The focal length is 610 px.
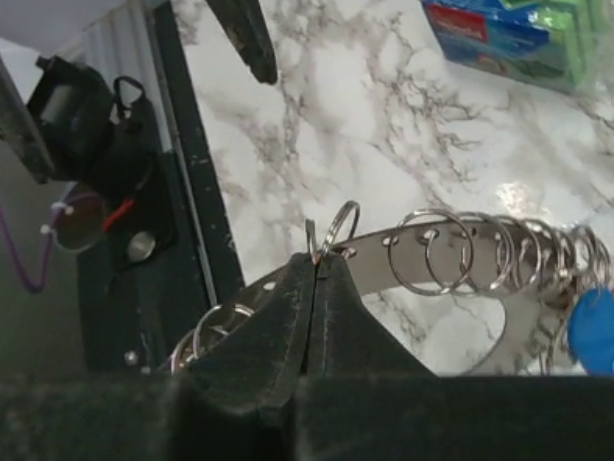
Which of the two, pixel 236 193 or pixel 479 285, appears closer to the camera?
pixel 479 285

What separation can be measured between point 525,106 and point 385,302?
183 mm

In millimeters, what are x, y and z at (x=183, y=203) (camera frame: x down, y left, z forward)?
(-26, 115, 581)

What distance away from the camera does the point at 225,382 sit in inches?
3.01

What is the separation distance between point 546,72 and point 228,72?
33.0cm

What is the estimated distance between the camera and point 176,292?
1.759 feet

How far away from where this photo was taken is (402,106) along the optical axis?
50.6cm

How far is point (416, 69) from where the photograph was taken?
0.52 meters

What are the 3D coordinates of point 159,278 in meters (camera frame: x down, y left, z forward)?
(0.041, 0.129, 0.551)

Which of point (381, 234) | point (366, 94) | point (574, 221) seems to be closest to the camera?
point (381, 234)

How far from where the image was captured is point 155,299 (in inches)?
21.31

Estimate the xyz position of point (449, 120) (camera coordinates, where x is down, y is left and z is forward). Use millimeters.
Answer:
(-88, -114, 478)

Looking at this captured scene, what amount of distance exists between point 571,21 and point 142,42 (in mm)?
511

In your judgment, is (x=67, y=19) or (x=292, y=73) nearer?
(x=292, y=73)

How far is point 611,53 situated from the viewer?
432mm

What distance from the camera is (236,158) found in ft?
1.88

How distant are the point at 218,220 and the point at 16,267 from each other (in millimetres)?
245

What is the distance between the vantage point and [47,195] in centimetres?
67.7

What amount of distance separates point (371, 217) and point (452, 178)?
69mm

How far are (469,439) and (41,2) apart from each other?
0.84 metres

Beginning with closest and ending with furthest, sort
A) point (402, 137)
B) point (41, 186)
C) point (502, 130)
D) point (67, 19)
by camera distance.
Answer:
1. point (502, 130)
2. point (402, 137)
3. point (41, 186)
4. point (67, 19)

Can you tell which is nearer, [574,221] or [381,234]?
[381,234]

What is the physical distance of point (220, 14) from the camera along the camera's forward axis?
168 millimetres
